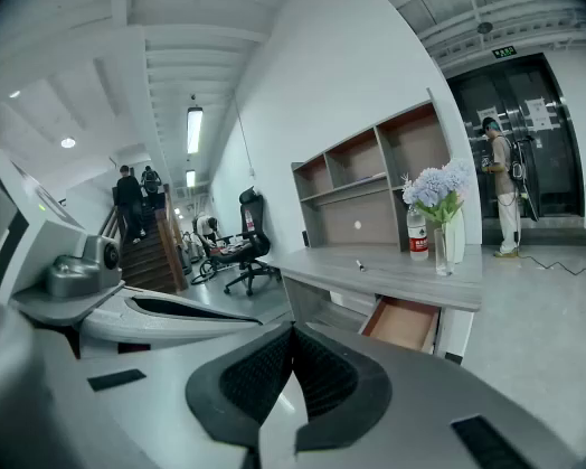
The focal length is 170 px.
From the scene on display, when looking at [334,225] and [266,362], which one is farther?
[334,225]

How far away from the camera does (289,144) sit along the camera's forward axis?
1302mm

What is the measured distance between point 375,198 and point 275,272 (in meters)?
1.549

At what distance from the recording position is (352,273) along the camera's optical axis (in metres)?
0.589

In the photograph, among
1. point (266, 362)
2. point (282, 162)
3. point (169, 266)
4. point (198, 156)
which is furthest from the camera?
point (198, 156)

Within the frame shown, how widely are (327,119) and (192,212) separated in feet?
14.854

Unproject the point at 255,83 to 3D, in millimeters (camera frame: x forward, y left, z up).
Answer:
(1450, 399, 1633)

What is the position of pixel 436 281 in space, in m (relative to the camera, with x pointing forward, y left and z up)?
(0.369, -0.392, -0.126)

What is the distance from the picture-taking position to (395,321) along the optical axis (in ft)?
1.446

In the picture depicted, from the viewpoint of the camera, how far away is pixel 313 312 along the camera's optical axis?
112.1 centimetres

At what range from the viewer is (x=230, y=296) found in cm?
174.5

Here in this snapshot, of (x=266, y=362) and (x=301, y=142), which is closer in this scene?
(x=266, y=362)

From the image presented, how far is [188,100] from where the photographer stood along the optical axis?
1774 millimetres

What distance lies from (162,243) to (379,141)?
3.042m

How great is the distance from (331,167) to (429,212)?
0.621 meters

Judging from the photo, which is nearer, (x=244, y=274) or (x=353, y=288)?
(x=353, y=288)

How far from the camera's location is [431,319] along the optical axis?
37.5 cm

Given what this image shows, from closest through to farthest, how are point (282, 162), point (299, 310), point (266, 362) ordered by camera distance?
point (266, 362) → point (299, 310) → point (282, 162)

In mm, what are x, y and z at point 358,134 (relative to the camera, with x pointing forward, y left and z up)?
(669, -293, 447)

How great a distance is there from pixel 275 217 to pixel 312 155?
2.783 feet

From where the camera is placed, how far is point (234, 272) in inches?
102.47

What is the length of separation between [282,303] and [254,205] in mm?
1201

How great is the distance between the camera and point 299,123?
1142 millimetres
